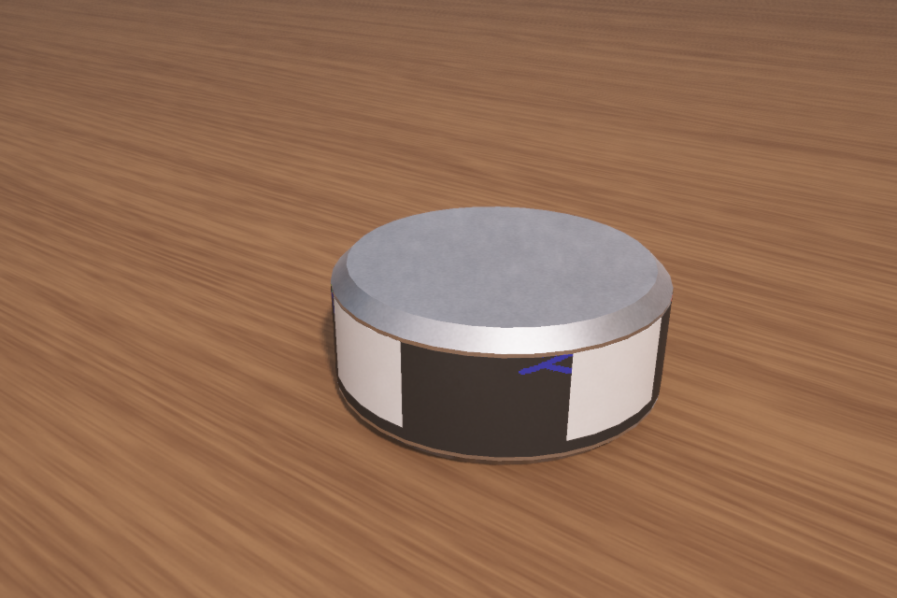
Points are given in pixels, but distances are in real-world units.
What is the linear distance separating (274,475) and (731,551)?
9.8 cm

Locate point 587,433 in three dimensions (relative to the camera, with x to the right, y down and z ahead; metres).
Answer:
(0.031, 0.030, 0.187)

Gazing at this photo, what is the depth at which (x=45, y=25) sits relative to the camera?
2.758 feet

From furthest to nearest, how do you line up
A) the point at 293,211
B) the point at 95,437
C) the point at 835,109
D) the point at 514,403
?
the point at 835,109 > the point at 293,211 > the point at 95,437 > the point at 514,403

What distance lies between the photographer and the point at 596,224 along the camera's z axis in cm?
23.2

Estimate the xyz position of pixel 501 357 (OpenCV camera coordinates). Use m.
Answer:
(0.011, 0.012, 0.175)

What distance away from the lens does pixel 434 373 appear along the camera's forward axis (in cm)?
18.0

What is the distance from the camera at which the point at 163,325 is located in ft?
0.829

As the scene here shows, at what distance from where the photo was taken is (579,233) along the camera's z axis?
0.743 feet

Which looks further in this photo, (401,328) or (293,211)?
(293,211)

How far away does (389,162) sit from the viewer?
411 millimetres

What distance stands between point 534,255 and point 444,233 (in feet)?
0.091

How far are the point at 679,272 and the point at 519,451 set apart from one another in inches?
5.15

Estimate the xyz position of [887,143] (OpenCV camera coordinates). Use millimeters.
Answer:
(233, -83, 447)

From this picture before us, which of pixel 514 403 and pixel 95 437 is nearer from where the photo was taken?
pixel 514 403

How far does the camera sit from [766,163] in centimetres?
41.1

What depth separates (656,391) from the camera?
205 millimetres

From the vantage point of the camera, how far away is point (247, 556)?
0.164 metres

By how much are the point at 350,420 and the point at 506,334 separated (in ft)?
0.174

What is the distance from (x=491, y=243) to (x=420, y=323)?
4.7 cm

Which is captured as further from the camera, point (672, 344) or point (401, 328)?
point (672, 344)

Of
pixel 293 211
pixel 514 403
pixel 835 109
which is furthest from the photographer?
pixel 835 109
